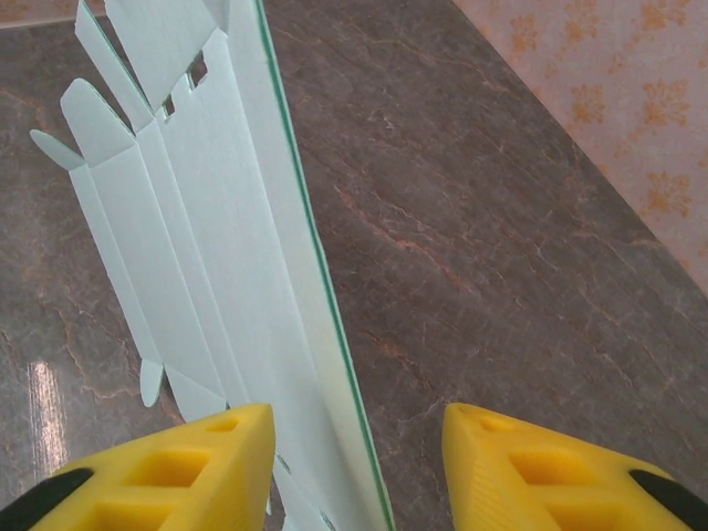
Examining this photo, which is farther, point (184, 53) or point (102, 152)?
point (102, 152)

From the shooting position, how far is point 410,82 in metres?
0.563

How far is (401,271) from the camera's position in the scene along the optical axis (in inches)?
16.79

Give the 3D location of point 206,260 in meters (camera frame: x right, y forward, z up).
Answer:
(-0.061, 0.173, 0.001)

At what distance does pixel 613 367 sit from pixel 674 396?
5.9 cm

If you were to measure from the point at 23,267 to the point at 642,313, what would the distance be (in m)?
0.592

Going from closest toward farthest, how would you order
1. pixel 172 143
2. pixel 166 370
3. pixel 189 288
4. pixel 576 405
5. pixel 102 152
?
pixel 172 143 → pixel 189 288 → pixel 102 152 → pixel 166 370 → pixel 576 405

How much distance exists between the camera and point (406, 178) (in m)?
0.484

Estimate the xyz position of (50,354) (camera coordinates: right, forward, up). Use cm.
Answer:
(-25.3, 35.1, -7.6)

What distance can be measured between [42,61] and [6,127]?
0.355 feet

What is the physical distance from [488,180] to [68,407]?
458 mm

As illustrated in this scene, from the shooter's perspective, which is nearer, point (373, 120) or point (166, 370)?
point (166, 370)

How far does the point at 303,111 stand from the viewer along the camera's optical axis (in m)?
0.516

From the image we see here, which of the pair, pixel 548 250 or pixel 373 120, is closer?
pixel 548 250

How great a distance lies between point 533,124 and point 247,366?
512 mm

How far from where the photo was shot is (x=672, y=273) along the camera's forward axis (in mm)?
463

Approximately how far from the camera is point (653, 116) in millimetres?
457

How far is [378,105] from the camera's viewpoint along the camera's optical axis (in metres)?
0.535

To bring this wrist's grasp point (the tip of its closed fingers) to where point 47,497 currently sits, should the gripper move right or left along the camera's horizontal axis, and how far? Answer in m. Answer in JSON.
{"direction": "left", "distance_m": 0.042}

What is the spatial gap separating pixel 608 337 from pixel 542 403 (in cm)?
10.3

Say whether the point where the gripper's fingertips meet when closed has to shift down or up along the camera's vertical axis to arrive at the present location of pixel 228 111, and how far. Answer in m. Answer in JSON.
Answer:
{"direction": "up", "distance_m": 0.073}

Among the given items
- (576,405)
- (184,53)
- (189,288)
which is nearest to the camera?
(184,53)

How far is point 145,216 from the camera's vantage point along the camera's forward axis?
0.220 metres

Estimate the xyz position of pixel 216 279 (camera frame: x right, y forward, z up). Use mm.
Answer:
(-56, 171, -7)

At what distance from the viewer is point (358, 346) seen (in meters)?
0.386

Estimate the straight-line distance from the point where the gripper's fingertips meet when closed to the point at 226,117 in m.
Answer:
0.082

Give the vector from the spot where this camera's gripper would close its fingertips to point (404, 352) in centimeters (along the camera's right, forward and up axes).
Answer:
(4.1, 29.5, -4.6)
